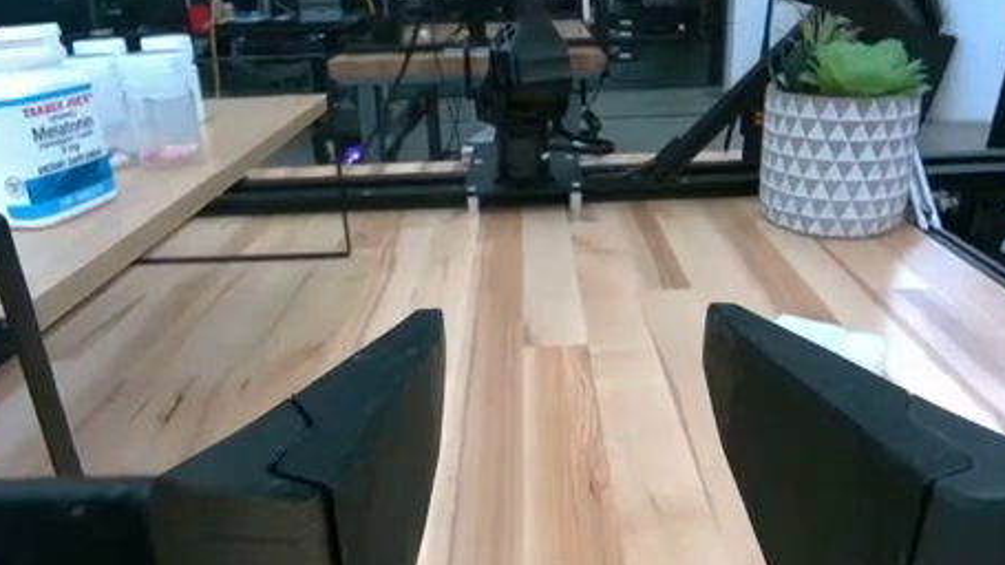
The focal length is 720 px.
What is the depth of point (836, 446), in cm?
7.0
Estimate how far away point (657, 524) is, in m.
0.329
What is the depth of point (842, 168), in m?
0.616
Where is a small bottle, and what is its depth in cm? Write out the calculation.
Pixel: (157, 89)
Edges: (131, 115), (192, 103)
Span in the image = sqrt((192 - 131)^2 + (115 - 103)^2) = 62 px
Actual span: about 3.3 cm
Depth = focal length * actual span / span in the image = 720 * 3.3 / 62 = 38.3 cm
